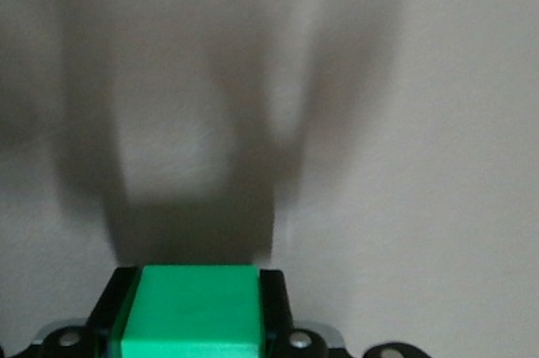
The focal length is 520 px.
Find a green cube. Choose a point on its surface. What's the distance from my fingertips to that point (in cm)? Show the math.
Where the fingertips would meet: at (199, 321), depth: about 16.4 cm
Green cube: at (193, 339), depth: about 11.7 cm
Ahead = object depth - fingertip depth = 11.7 - 16.4 = -4.7 cm
Right of the fingertips: about 0.2 cm
Down from the fingertips: about -1.4 cm
Distance = sqrt(ahead^2 + right^2 + down^2) = sqrt((-4.7)^2 + 0.2^2 + (-1.4)^2) = 4.9 cm
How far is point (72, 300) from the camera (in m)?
0.173
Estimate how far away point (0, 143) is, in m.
0.154
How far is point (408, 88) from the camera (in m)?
0.150
